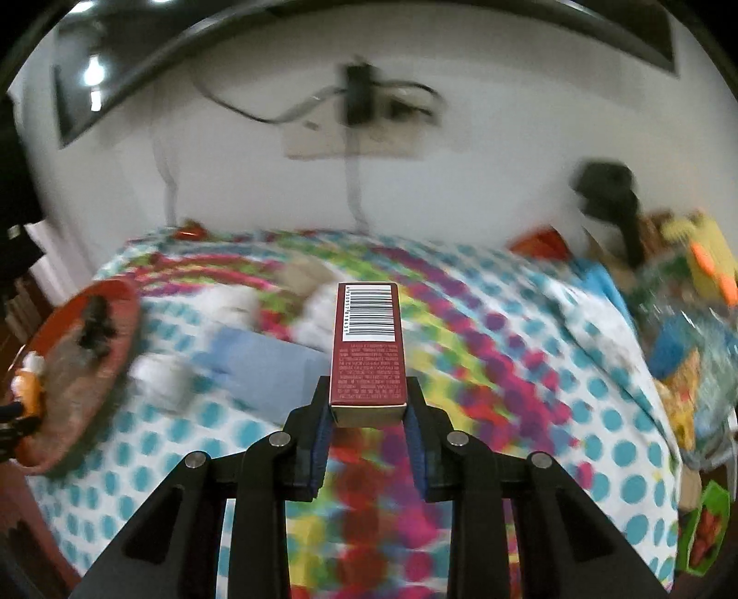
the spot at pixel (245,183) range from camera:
39 centimetres.
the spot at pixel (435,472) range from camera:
7 centimetres.
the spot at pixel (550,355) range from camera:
22 centimetres.
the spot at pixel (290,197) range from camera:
39 centimetres.
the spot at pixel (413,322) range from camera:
27 centimetres.
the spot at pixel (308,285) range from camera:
26 centimetres.
